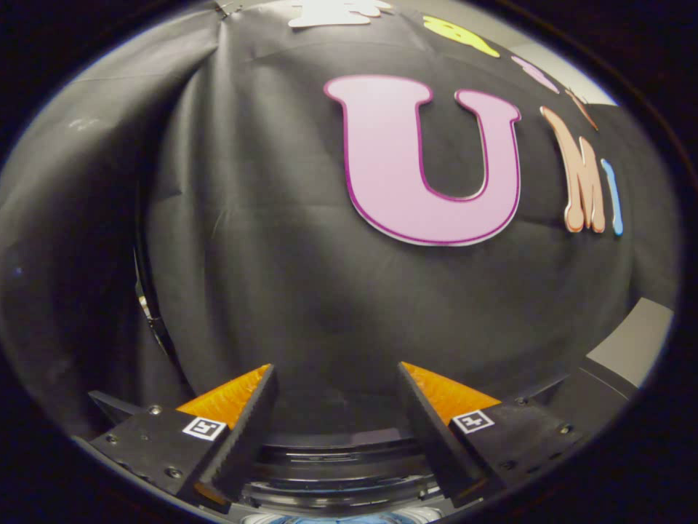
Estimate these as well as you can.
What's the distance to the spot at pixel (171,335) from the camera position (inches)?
approx. 9.7in
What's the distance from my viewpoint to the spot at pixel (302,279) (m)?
approx. 0.321m
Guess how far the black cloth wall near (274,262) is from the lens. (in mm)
approx. 312mm
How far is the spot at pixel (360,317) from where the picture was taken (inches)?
approx. 13.2in
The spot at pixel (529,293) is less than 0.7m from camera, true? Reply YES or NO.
YES
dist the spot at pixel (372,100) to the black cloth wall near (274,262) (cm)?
approx. 30.3cm
